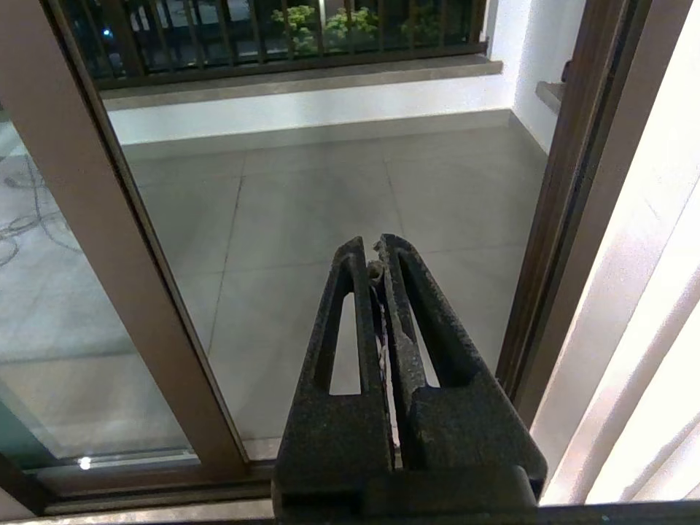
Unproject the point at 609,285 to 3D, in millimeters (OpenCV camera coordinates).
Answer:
(291, 26, 531)

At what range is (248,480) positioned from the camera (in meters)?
1.000

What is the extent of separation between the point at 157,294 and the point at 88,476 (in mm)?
664

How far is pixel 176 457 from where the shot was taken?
998mm

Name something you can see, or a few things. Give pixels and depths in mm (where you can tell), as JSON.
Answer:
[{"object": "dark door jamb", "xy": [561, 218], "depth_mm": 582}, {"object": "barred railing", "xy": [277, 28]}]

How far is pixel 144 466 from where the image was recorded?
1004 millimetres

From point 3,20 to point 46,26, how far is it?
33 mm

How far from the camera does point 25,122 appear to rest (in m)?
0.455

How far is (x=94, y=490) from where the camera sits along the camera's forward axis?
1.034m

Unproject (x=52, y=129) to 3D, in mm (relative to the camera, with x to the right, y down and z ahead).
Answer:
(-303, -135, 463)

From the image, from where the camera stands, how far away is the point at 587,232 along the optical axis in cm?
55.8

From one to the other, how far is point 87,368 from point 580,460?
0.786 meters

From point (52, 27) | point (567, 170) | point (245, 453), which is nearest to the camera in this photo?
point (52, 27)

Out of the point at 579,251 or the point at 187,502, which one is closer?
the point at 579,251

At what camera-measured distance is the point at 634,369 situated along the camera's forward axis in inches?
20.29

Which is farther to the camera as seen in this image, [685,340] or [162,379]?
[162,379]

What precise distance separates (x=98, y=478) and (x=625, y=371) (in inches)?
41.70

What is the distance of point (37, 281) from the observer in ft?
2.045
